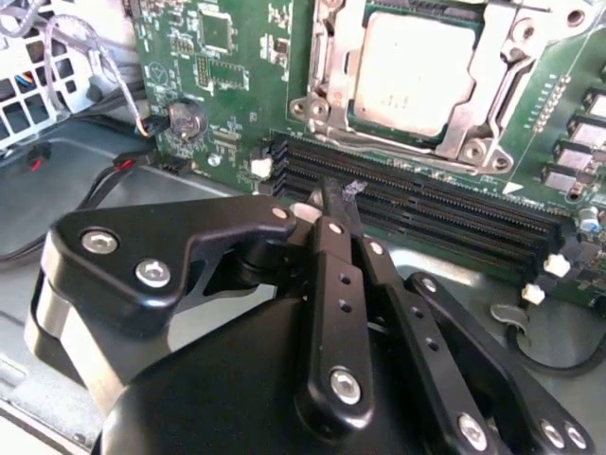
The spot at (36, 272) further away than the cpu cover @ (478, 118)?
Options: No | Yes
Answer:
Yes
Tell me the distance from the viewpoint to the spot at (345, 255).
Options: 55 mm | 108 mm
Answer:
108 mm
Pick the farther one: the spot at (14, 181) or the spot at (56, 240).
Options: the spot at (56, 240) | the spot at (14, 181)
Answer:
the spot at (14, 181)
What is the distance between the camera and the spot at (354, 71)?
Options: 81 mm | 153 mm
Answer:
153 mm
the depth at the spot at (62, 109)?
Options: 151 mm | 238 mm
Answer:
238 mm
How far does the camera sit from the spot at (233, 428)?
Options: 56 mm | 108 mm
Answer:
56 mm
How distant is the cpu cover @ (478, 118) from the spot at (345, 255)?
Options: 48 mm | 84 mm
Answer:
84 mm
